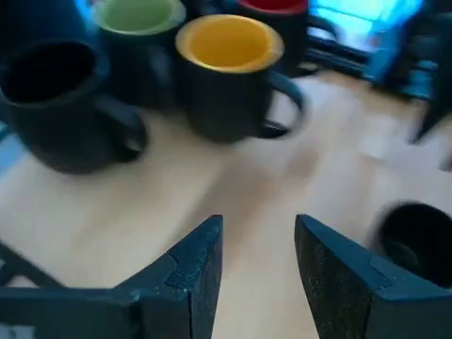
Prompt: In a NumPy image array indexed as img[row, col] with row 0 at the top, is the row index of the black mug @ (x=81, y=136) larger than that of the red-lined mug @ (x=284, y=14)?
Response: yes

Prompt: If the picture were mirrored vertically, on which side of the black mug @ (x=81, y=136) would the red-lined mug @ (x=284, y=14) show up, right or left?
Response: right

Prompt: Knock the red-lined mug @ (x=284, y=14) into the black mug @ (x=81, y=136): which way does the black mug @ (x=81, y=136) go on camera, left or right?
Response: left

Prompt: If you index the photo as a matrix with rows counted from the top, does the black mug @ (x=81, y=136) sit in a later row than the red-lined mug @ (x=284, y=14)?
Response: yes

